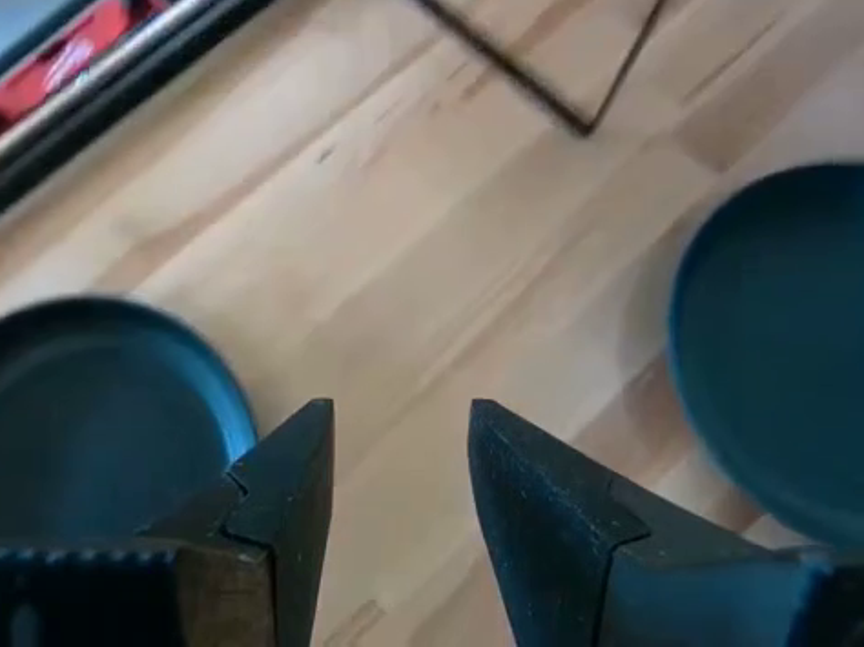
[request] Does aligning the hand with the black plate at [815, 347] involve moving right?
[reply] yep
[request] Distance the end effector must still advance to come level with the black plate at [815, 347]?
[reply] 18.4cm
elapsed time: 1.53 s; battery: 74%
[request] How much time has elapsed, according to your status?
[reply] The elapsed time is 1.53 s.
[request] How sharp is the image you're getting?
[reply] Somewhat blurry.
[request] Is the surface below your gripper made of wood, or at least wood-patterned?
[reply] Yes, it has a light wood grain.
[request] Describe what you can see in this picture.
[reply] My two dark gripper fingers are above a light wooden surface with a dark round dish on either side, a thin dark angled frame at the top and a red item by a dark edge in the top left corner.
